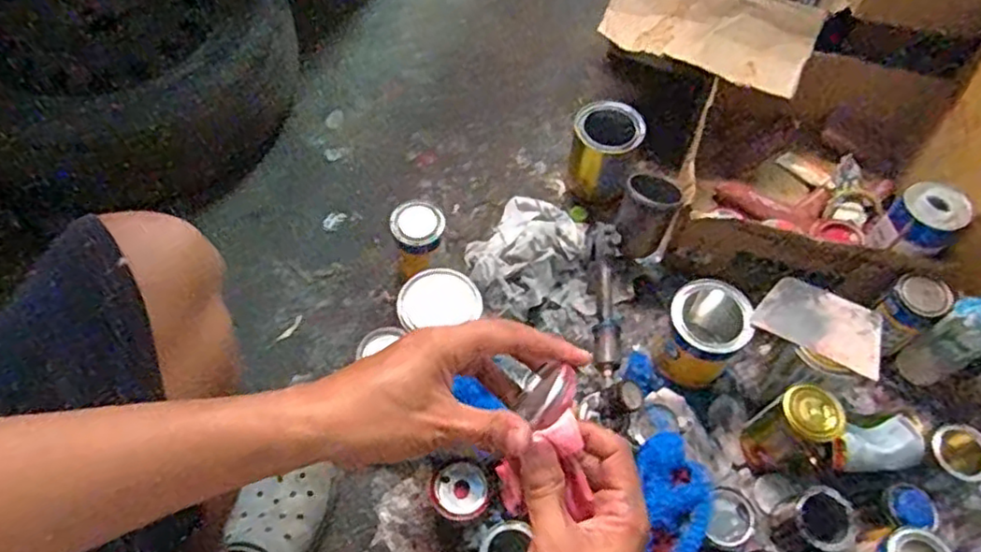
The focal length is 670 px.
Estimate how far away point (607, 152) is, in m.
1.030
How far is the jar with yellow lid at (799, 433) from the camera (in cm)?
84.8
